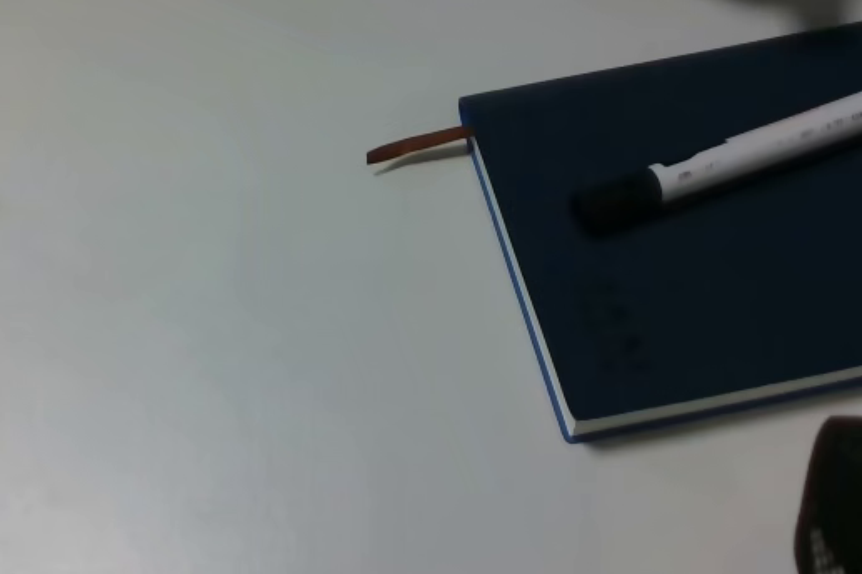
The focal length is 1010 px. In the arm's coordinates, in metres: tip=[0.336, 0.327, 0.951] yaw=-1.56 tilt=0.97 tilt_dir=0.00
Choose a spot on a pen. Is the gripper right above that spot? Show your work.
Pen: pixel (747, 161)
Where the gripper would land: below the image
Error right in the image ≈ 0.157 m
Error up in the image ≈ 0.199 m
Image right, in the arm's axes = (cos(yaw), sin(yaw)) = (cos(-1.56), sin(-1.56)) = (0.011, -1.000)
Image up, in the arm's axes = (-sin(yaw), cos(yaw)) = (1.000, 0.011)
Move = error right × image right + error up × image up = 0.157 × (0.011, -1.000) + 0.199 × (1.000, 0.011) = (0.201, -0.155) m
Target = tip + move = (0.336, 0.327) + (0.201, -0.155) = (0.537, 0.172) m
Length of the move = √(0.201² + (-0.155)²) = 0.254 m
Lined up (within 0.02 m)? 0.254 ≥ 0.02, so no
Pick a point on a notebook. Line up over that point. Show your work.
Notebook: pixel (697, 306)
Where the gripper would land: below the image
Error right in the image ≈ 0.130 m
Error up in the image ≈ 0.141 m
Image right, in the arm's axes = (cos(yaw), sin(yaw)) = (cos(-1.56), sin(-1.56)) = (0.011, -1.000)
Image up, in the arm's axes = (-sin(yaw), cos(yaw)) = (1.000, 0.011)
Move = error right × image right + error up × image up = 0.130 × (0.011, -1.000) + 0.141 × (1.000, 0.011) = (0.142, -0.128) m
Target = tip + move = (0.336, 0.327) + (0.142, -0.128) = (0.478, 0.199) m
Length of the move = √(0.142² + (-0.128)²) = 0.191 m
Lined up before the move (within 0.02 m)? 0.191 ≥ 0.02, so no
